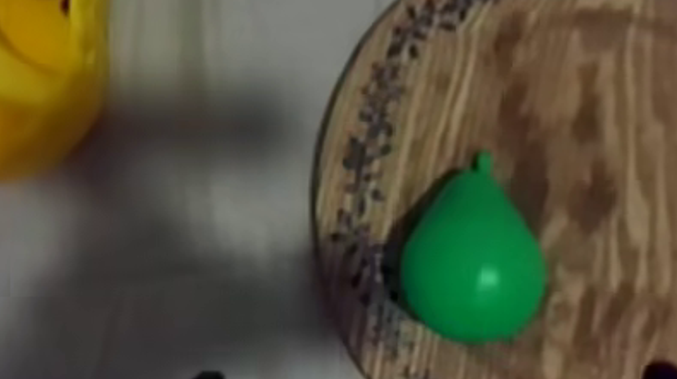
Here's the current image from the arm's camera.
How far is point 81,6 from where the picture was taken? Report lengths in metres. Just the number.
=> 0.254
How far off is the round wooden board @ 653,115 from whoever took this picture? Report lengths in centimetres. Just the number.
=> 36.5
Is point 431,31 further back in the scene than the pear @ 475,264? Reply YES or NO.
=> YES.
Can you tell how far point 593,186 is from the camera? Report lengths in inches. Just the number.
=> 14.3
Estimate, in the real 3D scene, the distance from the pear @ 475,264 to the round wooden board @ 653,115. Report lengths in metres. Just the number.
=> 0.156
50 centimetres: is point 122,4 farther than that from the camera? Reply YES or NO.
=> NO.
